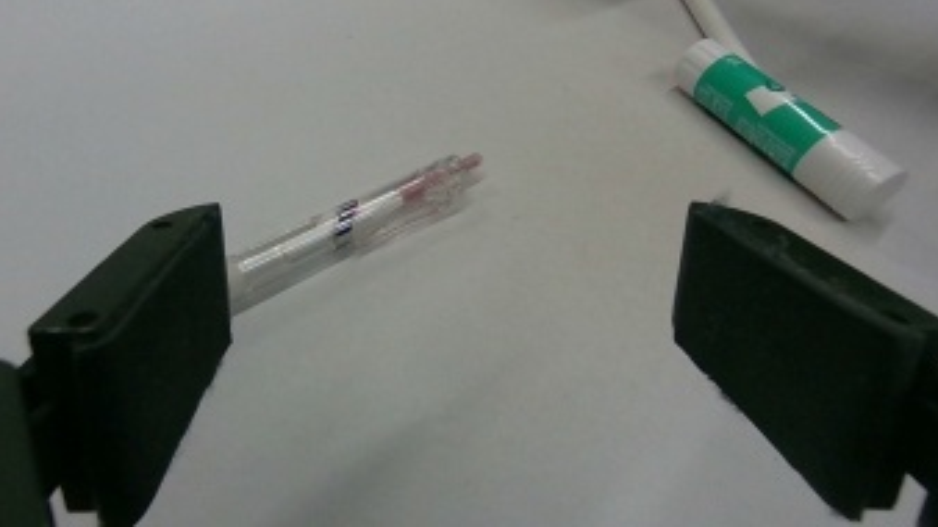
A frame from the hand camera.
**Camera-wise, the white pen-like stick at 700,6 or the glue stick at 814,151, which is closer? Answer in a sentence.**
Of the two, the white pen-like stick at 700,6 and the glue stick at 814,151, the one nearest the camera is the glue stick.

